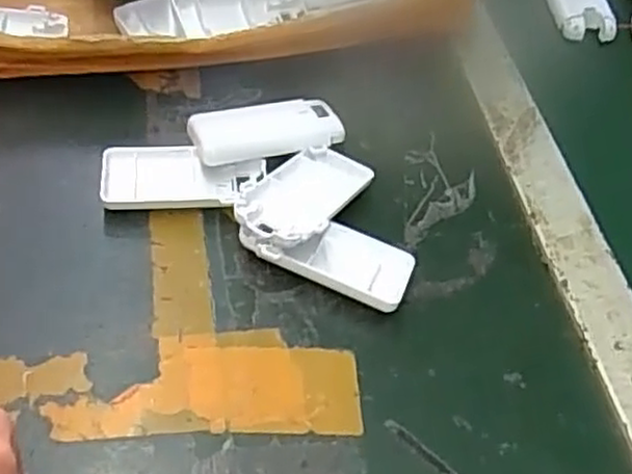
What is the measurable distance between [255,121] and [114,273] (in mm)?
129

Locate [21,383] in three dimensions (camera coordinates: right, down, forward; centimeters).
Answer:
(-14.3, 7.0, 36.3)

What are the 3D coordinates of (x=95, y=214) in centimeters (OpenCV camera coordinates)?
(-12.8, -1.3, 42.8)

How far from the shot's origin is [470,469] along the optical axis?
374 mm

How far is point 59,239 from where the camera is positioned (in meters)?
0.42

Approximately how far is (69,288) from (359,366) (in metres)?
0.16

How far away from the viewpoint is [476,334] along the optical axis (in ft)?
1.37

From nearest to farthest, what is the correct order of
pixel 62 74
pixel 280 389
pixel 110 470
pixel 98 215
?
pixel 110 470, pixel 280 389, pixel 98 215, pixel 62 74

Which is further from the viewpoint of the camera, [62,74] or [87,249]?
[62,74]

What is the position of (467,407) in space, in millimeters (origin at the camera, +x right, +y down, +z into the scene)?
(76, 86, 390)

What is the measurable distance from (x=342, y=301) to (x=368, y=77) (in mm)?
169

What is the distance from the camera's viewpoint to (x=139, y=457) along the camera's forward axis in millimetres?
353

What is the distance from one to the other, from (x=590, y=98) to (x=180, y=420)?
41.7cm

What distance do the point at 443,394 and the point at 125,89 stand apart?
10.90 inches

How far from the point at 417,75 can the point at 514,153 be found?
0.271 ft

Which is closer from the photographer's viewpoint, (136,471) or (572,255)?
(136,471)

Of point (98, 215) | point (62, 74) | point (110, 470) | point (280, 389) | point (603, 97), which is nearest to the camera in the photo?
point (110, 470)

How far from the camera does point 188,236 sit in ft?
1.39

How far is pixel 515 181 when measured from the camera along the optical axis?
0.48m

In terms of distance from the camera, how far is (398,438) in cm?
37.9

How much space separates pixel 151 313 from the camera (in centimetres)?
39.6

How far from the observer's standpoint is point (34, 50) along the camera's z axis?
43.2 centimetres

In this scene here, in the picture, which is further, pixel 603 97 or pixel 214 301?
pixel 603 97
